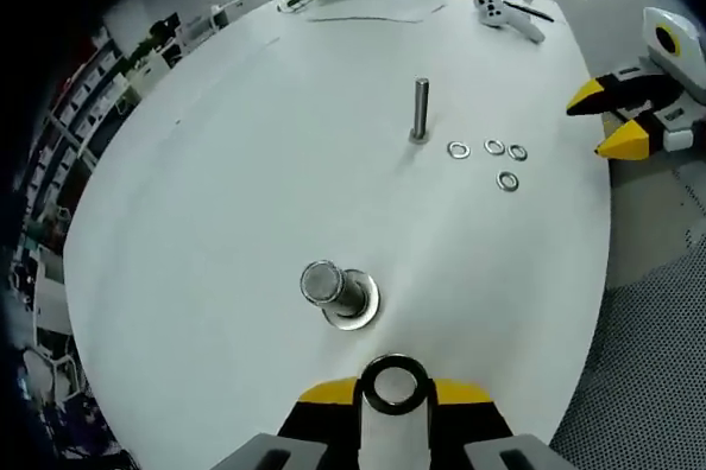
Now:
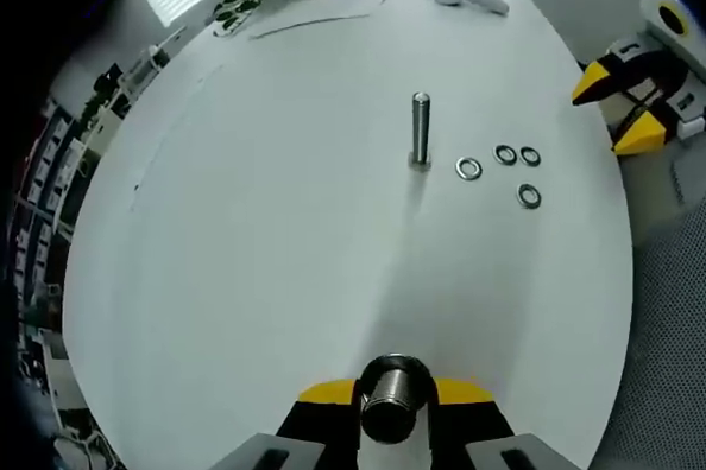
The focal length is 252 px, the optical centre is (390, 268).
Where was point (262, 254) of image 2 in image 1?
[270, 187]
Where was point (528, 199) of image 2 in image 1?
[506, 184]
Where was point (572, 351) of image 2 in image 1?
[530, 328]
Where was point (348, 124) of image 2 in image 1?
[367, 102]
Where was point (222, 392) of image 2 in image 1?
[199, 299]
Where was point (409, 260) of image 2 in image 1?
[388, 209]
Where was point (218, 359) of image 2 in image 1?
[205, 268]
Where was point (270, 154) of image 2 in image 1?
[298, 115]
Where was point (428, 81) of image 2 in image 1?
[444, 81]
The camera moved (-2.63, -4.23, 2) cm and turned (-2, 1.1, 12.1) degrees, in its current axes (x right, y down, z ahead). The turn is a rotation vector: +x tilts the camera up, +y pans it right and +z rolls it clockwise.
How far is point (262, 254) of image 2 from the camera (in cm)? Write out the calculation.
In image 1: (270, 187)
Lens distortion: too large to triangulate
Depth ≈ 16.6 cm
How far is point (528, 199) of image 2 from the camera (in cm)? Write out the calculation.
In image 1: (506, 184)
Lens distortion: too large to triangulate
Depth ≈ 15.7 cm
